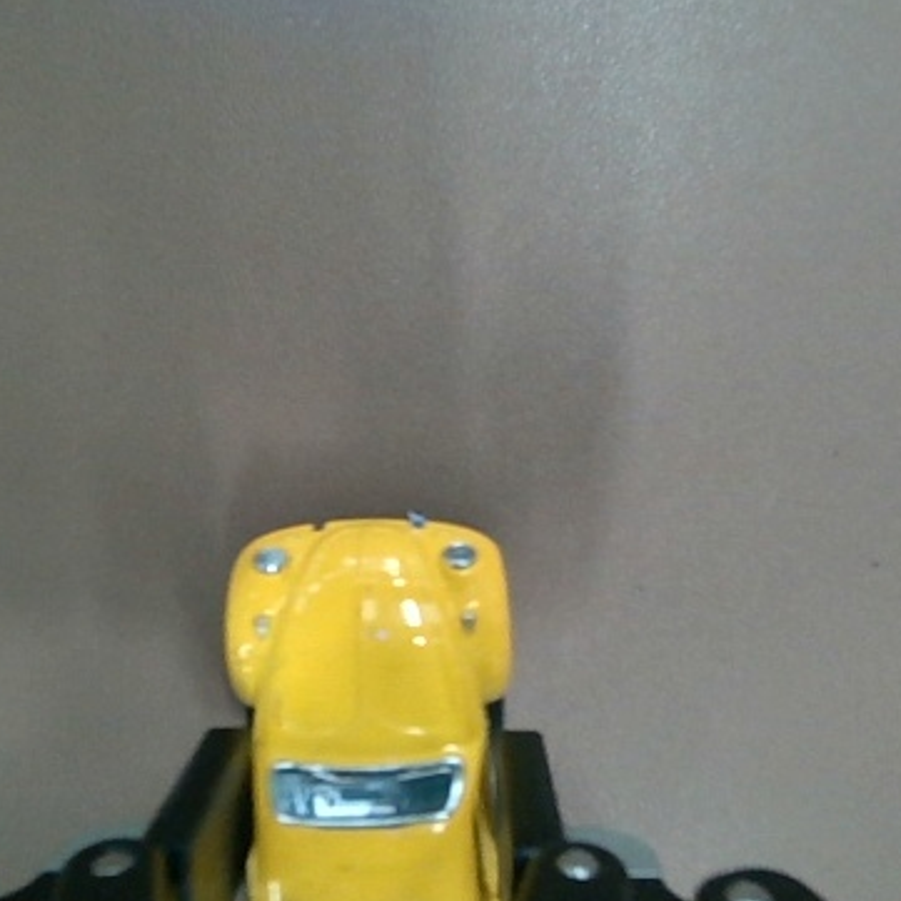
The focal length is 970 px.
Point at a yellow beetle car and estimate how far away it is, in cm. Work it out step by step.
Pixel: (370, 627)
Edges: (253, 772), (487, 772)
Span in the image = 487 - 253 = 234 px
Actual span ≈ 3.5 cm
Depth = focal length · actual span / span in the image = 970 · 3.5 / 234 = 14.5 cm
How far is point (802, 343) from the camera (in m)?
0.176
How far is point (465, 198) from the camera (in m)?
0.172
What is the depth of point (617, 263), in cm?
17.4
